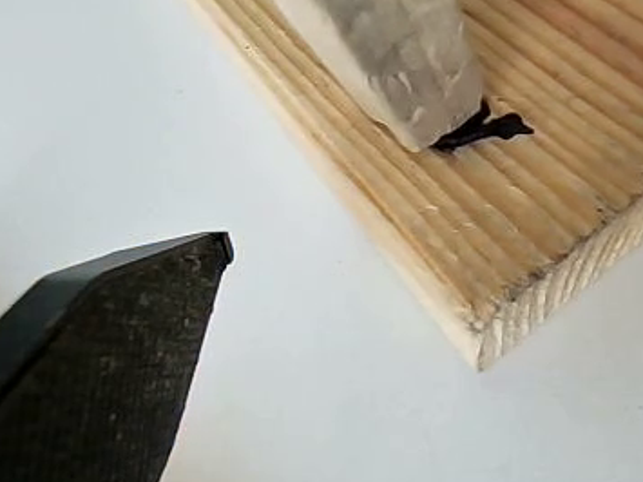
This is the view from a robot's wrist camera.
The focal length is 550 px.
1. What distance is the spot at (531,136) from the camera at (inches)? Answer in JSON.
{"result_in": 4.1}
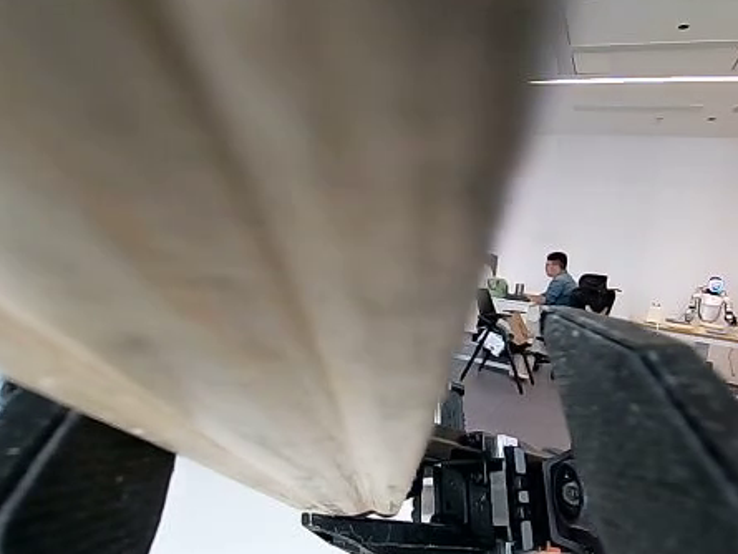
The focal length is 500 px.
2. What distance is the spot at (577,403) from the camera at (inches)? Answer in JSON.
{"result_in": 3.3}
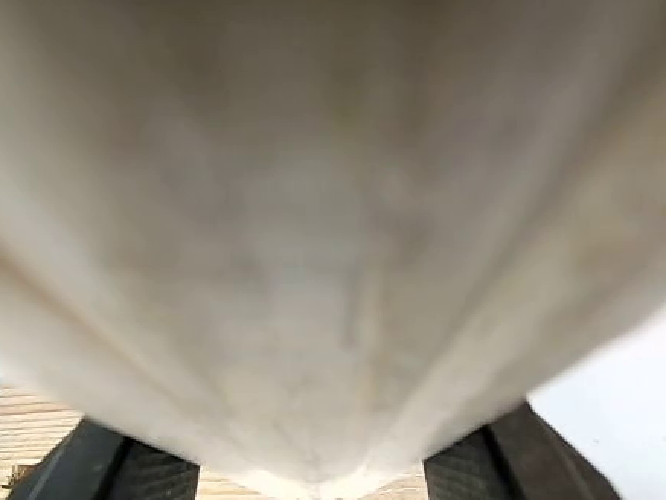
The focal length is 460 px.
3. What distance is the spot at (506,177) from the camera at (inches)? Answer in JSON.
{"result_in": 1.9}
